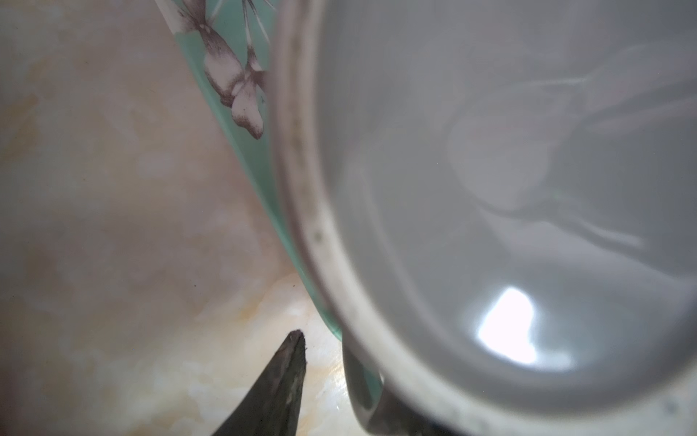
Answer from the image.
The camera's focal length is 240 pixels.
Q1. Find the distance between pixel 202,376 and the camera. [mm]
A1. Around 130 mm.

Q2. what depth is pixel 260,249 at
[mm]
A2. Around 132 mm.

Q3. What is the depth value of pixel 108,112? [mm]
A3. Around 116 mm.

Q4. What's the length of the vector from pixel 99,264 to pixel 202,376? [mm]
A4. Around 73 mm.

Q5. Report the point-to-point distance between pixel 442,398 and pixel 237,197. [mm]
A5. Around 118 mm.

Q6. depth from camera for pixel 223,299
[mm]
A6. Around 129 mm.

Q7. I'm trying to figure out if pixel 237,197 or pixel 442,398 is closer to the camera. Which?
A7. Pixel 442,398.

